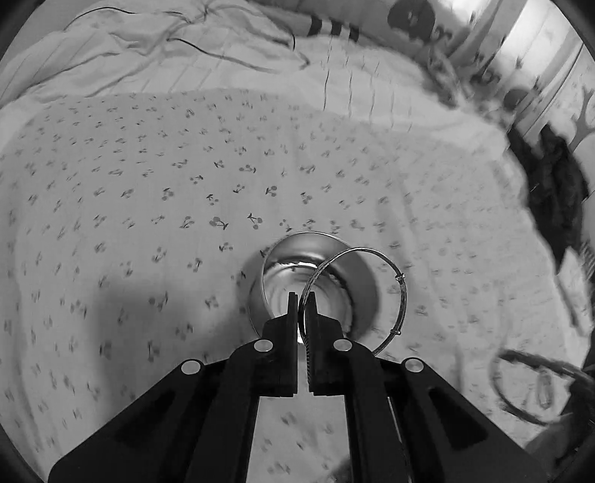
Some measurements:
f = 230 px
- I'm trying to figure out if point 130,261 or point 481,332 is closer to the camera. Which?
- point 130,261
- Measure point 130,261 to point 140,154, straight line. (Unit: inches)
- 5.8 inches
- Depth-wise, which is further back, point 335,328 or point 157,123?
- point 157,123
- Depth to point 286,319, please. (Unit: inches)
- 3.8 inches
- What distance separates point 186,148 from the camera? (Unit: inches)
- 9.6 inches
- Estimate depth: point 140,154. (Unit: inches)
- 8.8 inches
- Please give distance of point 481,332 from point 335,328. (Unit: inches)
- 11.6 inches
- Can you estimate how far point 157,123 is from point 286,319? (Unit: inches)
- 12.5 inches
